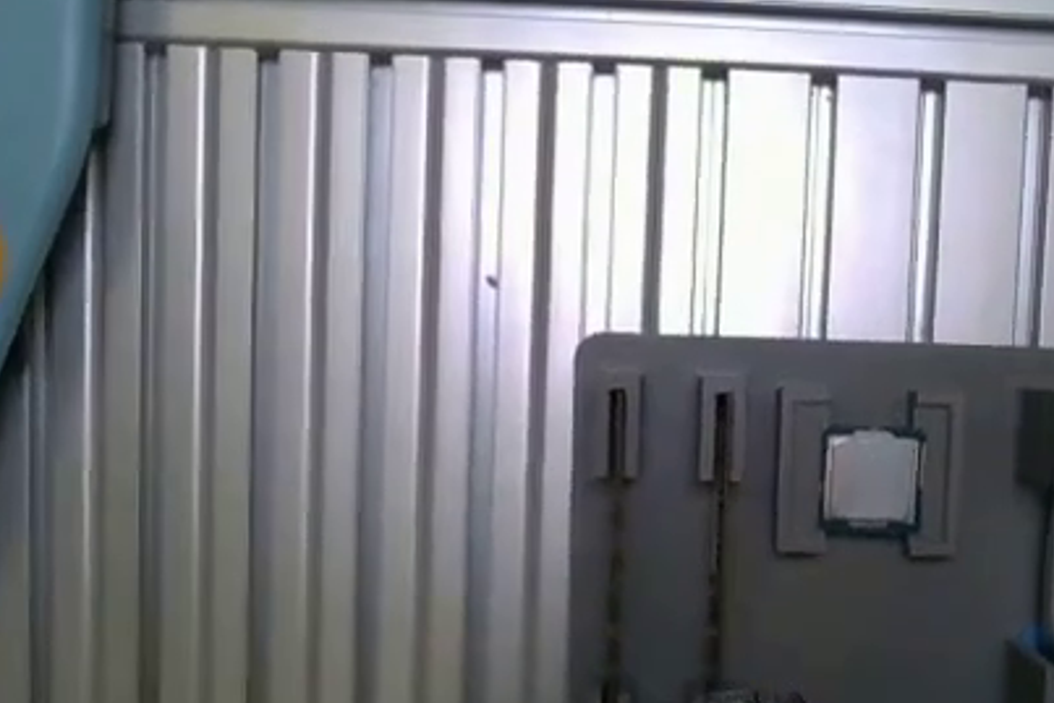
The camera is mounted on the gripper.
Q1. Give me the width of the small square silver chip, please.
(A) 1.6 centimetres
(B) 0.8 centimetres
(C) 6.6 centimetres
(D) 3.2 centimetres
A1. D

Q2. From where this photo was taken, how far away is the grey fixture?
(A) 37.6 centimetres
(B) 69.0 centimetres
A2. A

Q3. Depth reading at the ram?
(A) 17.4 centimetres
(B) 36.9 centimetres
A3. B

